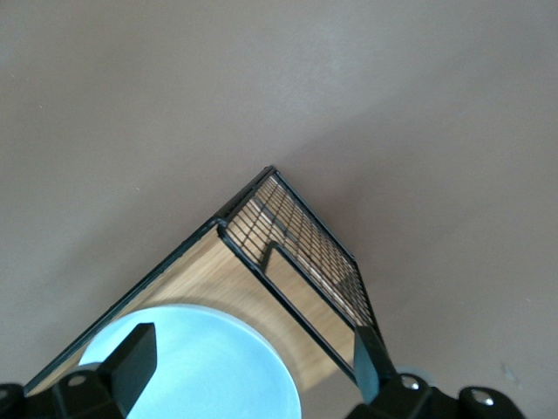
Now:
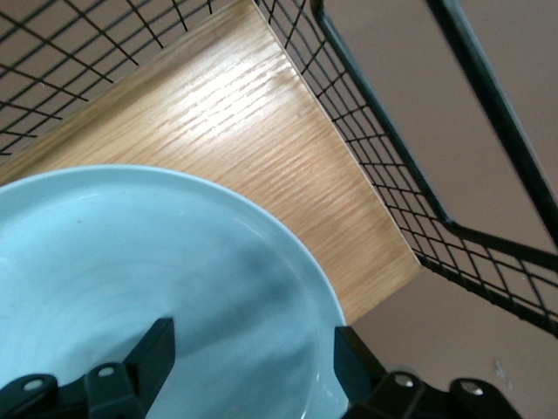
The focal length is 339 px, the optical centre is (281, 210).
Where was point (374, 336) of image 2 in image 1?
[392, 347]
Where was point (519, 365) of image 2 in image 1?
[528, 371]
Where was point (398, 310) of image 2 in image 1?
[411, 328]
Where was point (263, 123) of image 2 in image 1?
hidden
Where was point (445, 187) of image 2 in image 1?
[445, 231]
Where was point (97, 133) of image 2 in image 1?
[176, 279]
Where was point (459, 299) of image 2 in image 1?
[466, 319]
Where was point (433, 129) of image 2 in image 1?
[431, 186]
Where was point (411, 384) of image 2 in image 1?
on the gripper
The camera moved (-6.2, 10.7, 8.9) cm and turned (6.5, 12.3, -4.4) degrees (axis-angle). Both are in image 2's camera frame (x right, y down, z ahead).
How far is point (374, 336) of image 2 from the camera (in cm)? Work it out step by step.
Match in image 1: (392, 347)
Lens distortion: small
Without the rotation = (392, 347) rotated by (-6.5, -12.3, 4.4) degrees = (307, 393)
Parallax in x = 307 - 374 = -67 px
Pixels from centre = 307 - 281 = 26 px
Depth = (focal length × move right - pixels from centre × move ahead) / parallax = (339 × (-6.2) - 26 × 8.9) / (-67) = (-2101.8 - 231.4) / (-67) = -2333.2 / (-67) = 34.8 cm
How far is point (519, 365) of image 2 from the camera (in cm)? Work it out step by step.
Match in image 1: (528, 371)
Lens distortion: small
Without the rotation = (528, 371) rotated by (-6.5, -12.3, 4.4) degrees = (428, 413)
Parallax in x = 428 - 519 = -91 px
Pixels from centre = 428 - 281 = 147 px
Depth = (focal length × move right - pixels from centre × move ahead) / parallax = (339 × (-6.2) - 147 × 8.9) / (-91) = (-2101.8 - 1308.3) / (-91) = -3410.1 / (-91) = 37.5 cm
